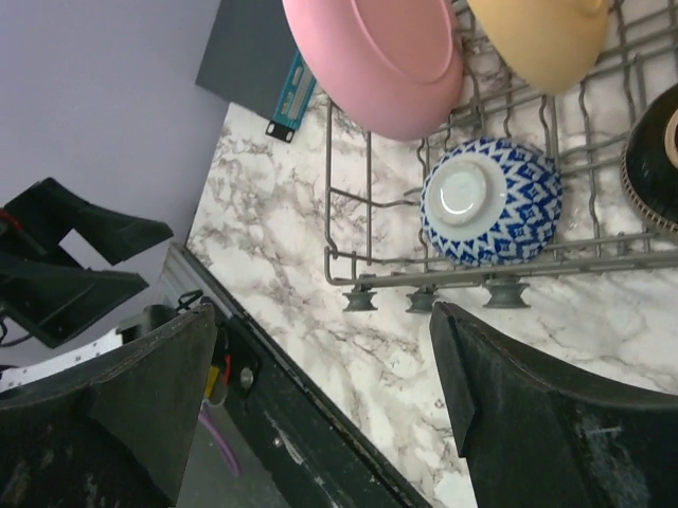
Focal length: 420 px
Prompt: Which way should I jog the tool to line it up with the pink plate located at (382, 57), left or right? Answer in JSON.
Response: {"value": "right"}

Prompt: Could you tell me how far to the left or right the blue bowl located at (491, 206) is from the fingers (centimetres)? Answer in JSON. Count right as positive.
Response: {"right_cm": 11.4}

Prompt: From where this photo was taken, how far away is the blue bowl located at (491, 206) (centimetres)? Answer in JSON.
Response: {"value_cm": 29.9}

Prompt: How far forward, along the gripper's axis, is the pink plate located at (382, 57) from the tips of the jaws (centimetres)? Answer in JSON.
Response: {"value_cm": 22.4}

